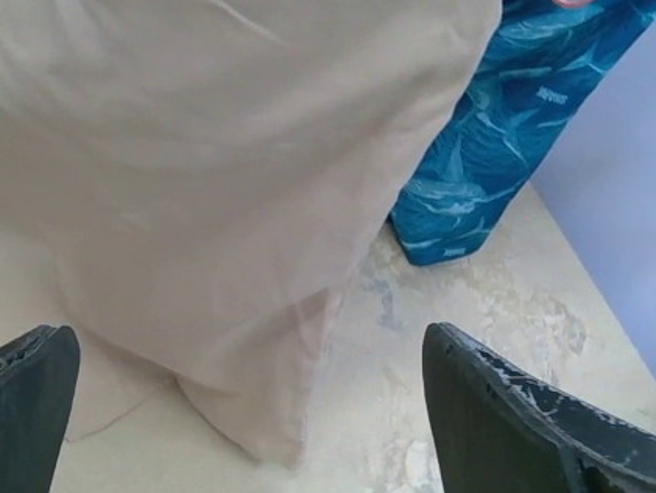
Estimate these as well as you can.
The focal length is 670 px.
(1) How far is the beige shorts @ (x=190, y=111) from where the picture was taken?
Solution: 23.8 centimeters
(2) From where this photo was taken, how far away is point (x=175, y=99)?
Solution: 23.4 centimeters
(3) When you look at this picture and think about how far things are from the camera, which would you say is nearer, point (x=594, y=206) or point (x=627, y=453)?
Solution: point (x=627, y=453)
(4) Compute the depth of point (x=429, y=86) in camera coordinates.
Solution: 24.1 centimeters
(5) distance from camera to point (x=465, y=148)?
Solution: 63.0 centimeters
(6) Estimate the camera's range to point (x=370, y=275).
Solution: 68.6 centimeters
(7) Point (x=465, y=148) and the beige shorts @ (x=190, y=111): distance?
Solution: 43.2 centimeters
(8) Quick one: depth of point (x=404, y=92)?
Solution: 24.0 centimeters
